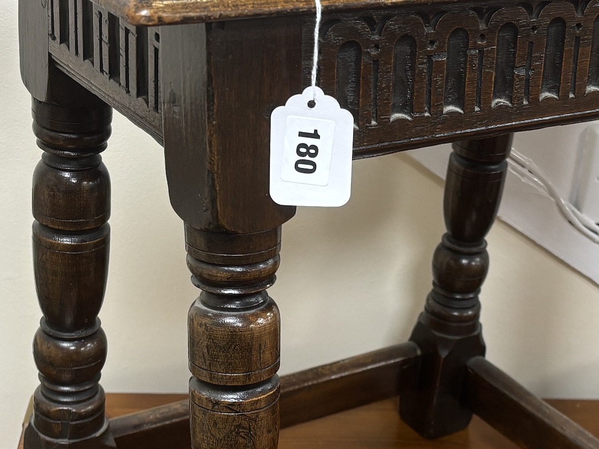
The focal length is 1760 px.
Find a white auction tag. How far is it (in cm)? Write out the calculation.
Position in the image: (311, 151)
Endpoints: (309, 205), (314, 87)
Size in pixels = √((314 − 309)² + (205 − 87)²) = 118 px
Physical size ≈ 5.6 cm
Distance = focal length × physical size / size in pixels = 1760 × 5.6 / 118 = 83.5 cm
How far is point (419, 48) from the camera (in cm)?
85.7
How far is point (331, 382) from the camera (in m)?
1.25
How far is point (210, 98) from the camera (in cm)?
80.9
